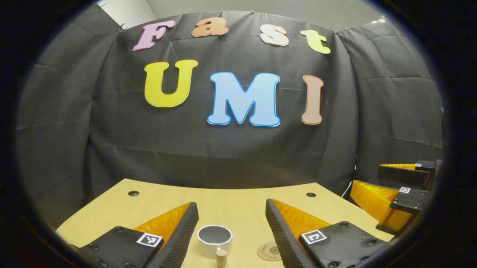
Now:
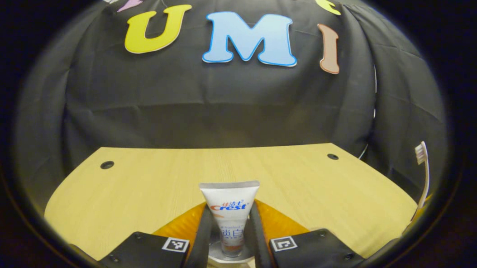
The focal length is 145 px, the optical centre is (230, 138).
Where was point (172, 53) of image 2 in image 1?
[184, 109]
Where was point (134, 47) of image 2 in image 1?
[153, 99]
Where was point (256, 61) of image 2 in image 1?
[248, 123]
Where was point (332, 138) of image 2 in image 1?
[317, 178]
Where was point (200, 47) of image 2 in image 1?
[206, 107]
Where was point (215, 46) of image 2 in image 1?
[217, 110]
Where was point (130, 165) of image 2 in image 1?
[152, 196]
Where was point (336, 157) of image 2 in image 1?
[314, 195]
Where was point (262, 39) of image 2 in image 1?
[253, 102]
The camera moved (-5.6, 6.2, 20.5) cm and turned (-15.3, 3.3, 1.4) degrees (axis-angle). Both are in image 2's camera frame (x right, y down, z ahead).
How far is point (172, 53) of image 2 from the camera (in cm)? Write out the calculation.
Same point in image 1: (184, 109)
Lens distortion: too large to triangulate
Estimated depth ≈ 46.1 cm
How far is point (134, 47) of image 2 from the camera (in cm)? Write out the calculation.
Same point in image 1: (153, 99)
Lens distortion: too large to triangulate
Estimated depth ≈ 41.2 cm
